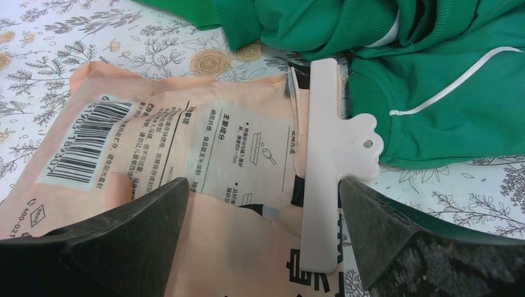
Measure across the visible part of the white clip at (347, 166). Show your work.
Physical size ≈ 4.3 cm
Opposite edges: (306, 164), (379, 168)
Apparent size = sqrt((379 - 306)^2 + (168 - 164)^2) = 73 px
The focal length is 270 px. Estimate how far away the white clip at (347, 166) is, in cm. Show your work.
Distance from the camera = focal length * physical size / apparent size = 270 * 4.3 / 73 = 15.9 cm
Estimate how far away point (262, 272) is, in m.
0.143
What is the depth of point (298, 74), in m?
0.201
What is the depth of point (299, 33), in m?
0.218
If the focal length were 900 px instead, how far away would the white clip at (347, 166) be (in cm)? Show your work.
Distance from the camera = focal length * physical size / apparent size = 900 * 4.3 / 73 = 53.0 cm
